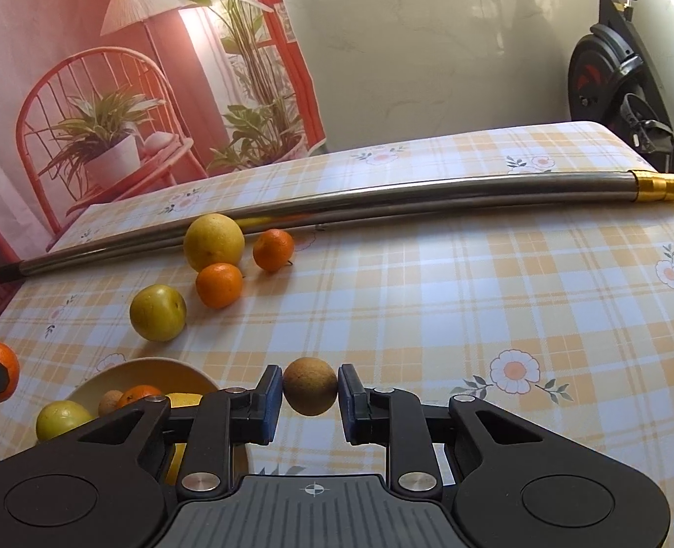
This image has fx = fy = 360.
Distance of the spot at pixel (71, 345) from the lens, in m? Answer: 0.308 m
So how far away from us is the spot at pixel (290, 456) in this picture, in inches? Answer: 7.4 in
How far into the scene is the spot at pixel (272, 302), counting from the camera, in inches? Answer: 11.2 in
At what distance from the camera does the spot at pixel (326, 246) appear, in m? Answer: 0.321 m
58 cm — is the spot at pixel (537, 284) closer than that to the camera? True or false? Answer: true
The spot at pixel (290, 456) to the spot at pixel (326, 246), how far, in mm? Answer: 183 mm
